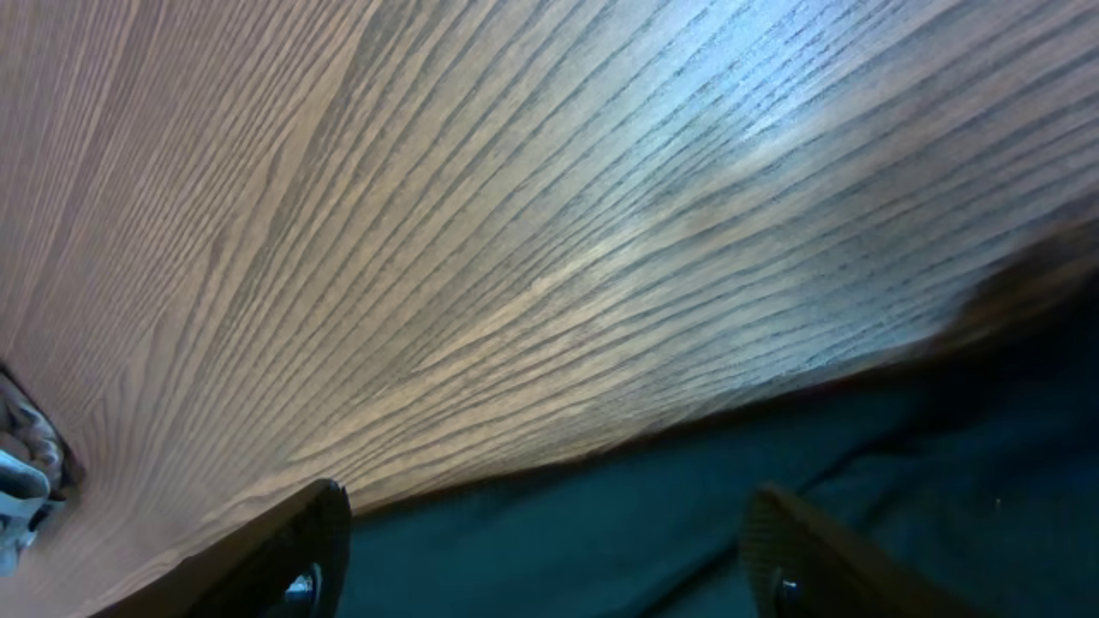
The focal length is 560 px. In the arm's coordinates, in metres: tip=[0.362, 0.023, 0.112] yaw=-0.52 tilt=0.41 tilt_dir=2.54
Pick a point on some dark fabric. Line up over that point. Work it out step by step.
Dark fabric: pixel (945, 454)
Going straight down, the gripper lands at: (683, 286)
Gap right in the image ≈ 0.089 m
Gap up in the image ≈ -0.041 m
Image right, in the arm's axes = (cos(yaw), sin(yaw)) = (cos(-0.52), sin(-0.52)) = (0.868, -0.497)
Image up, in the arm's axes = (-sin(yaw), cos(yaw)) = (0.497, 0.868)
Move = gap right × image right + gap up × image up = 0.089 × (0.868, -0.497) + (-0.041) × (0.497, 0.868) = (0.057, -0.080) m
Target = tip + move = (0.362, 0.023) + (0.057, -0.080) = (0.419, -0.057) m
Distance to move = √(0.057² + (-0.080)²) = 0.098 m
Lined up to begin with (within 0.02 m)? 0.098 ≥ 0.02, so no
